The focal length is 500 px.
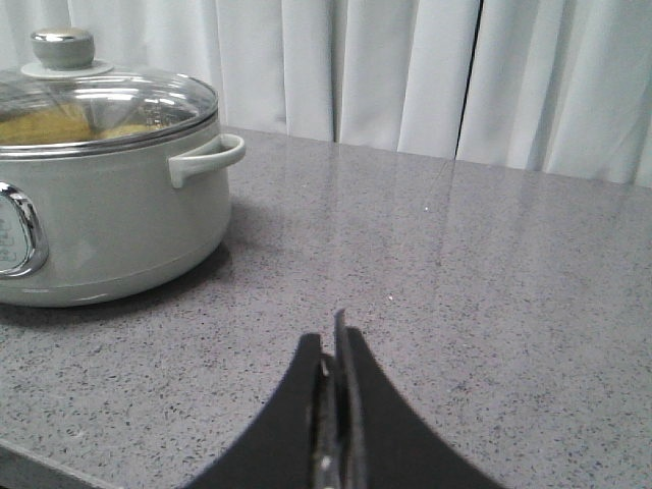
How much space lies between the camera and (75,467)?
281 millimetres

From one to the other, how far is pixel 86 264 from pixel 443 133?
563mm

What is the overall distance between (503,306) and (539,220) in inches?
7.90

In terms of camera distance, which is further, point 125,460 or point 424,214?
point 424,214

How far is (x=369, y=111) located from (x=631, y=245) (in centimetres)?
41.6

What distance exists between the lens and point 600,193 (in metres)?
0.672

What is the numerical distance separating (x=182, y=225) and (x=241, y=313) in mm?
85

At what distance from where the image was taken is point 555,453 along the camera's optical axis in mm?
299

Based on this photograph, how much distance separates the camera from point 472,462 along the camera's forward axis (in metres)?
0.292

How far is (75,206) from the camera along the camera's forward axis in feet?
1.142

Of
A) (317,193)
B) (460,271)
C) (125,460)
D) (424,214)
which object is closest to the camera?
(125,460)

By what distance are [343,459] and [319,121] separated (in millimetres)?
769

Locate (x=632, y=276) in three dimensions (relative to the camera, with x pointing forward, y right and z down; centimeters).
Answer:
(48.4, 29.6, 4.2)

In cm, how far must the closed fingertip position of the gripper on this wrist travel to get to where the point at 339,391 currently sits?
2.2

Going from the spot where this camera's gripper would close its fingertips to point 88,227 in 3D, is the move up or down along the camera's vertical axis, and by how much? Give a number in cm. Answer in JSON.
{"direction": "up", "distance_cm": 3.6}

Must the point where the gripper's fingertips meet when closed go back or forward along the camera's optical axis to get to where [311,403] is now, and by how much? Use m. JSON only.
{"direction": "back", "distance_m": 0.034}

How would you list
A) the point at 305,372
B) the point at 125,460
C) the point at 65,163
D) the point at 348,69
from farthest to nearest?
the point at 348,69
the point at 65,163
the point at 125,460
the point at 305,372

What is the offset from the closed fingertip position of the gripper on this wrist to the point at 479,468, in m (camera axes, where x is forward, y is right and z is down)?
(0.172, 0.086, 0.102)

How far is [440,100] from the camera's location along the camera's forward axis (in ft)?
2.449

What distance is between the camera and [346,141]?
82.7 cm

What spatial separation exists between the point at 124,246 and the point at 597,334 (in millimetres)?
374

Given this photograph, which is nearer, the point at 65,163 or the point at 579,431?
the point at 579,431

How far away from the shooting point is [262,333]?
0.387 meters

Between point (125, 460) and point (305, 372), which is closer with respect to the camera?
point (305, 372)

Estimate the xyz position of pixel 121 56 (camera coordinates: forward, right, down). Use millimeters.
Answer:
(915, -364, -319)

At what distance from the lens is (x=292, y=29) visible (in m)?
0.772

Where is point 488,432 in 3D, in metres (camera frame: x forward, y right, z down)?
(0.311, 0.102, 0.123)
